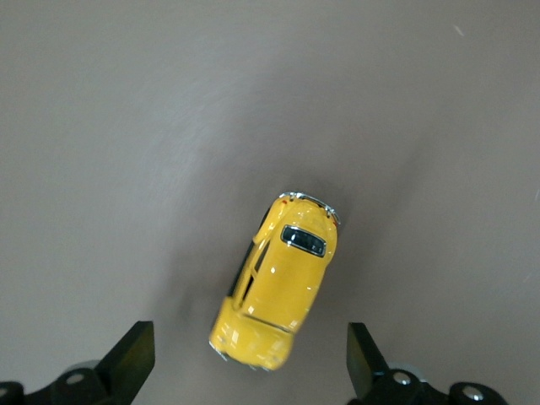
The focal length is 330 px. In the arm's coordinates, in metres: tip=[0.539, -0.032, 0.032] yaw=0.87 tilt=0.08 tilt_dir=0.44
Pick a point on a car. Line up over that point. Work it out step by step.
Car: pixel (267, 304)
Where the gripper would land: (252, 329)
Offset right in the picture ≈ 0.007 m
Offset up in the picture ≈ 0.016 m
Picture right, in the arm's axes = (cos(yaw), sin(yaw)) = (cos(0.87), sin(0.87)) = (0.645, 0.764)
Picture up, in the arm's axes = (-sin(yaw), cos(yaw)) = (-0.764, 0.645)
Move = offset right × picture right + offset up × picture up = 0.007 × (0.645, 0.764) + 0.016 × (-0.764, 0.645) = (-0.008, 0.016) m
New position = tip + move = (0.539, -0.032) + (-0.008, 0.016) = (0.531, -0.016) m
Length of the move = √((-0.008)² + 0.016²) = 0.018 m
Already lined up (within 0.02 m)? 0.018 < 0.02, so yes
